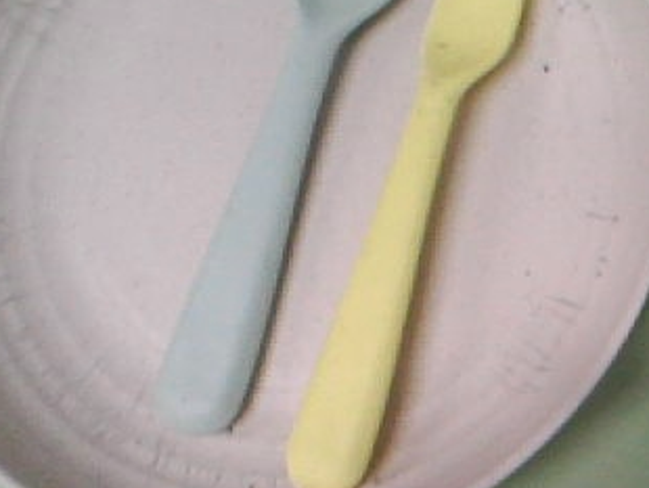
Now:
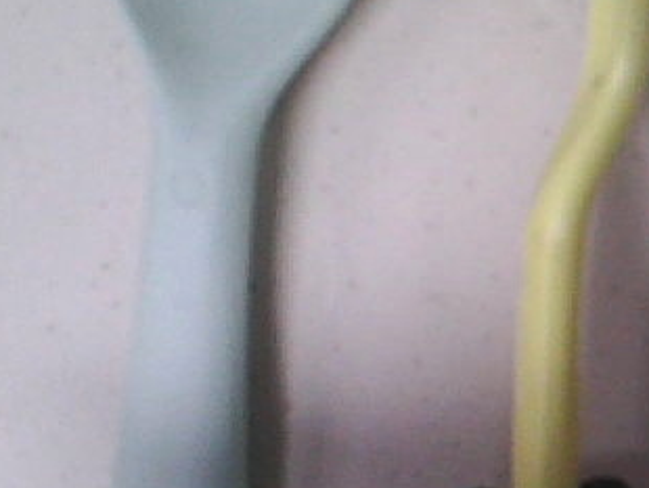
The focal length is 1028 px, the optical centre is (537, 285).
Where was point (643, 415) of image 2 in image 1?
[490, 206]
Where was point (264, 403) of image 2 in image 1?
[309, 175]
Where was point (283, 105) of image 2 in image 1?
[351, 39]
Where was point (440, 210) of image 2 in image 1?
[412, 99]
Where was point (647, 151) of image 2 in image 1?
[510, 85]
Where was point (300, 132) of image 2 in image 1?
[355, 55]
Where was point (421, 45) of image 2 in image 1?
[417, 25]
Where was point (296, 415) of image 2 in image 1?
[323, 184]
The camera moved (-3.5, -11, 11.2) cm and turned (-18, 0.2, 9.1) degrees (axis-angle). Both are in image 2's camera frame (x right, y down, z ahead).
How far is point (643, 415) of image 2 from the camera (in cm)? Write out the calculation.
In image 1: (490, 206)
Lens distortion: small
With the camera's turn undone = (490, 206) rotated by (18, -0.2, -9.1) degrees = (443, -127)
Parallax in y = -127 - 415 = -542 px
Pixels from centre = -127 - 285 = -412 px
Depth = (focal length * move down - pixels from centre * move ahead) / parallax = (1028 * (-11) - (-412) * 11.2) / (-542) = (-11308 - (-4614.4)) / (-542) = -6693.6 / (-542) = 12.3 cm
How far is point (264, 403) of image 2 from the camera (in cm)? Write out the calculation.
In image 1: (309, 175)
Lens distortion: small
With the camera's turn undone = (309, 175) rotated by (18, -0.2, -9.1) degrees = (243, -131)
Parallax in y = -131 - 403 = -534 px
Pixels from centre = -131 - 285 = -416 px
Depth = (focal length * move down - pixels from centre * move ahead) / parallax = (1028 * (-11) - (-416) * 11.2) / (-534) = (-11308 - (-4659.2)) / (-534) = -6648.8 / (-534) = 12.5 cm
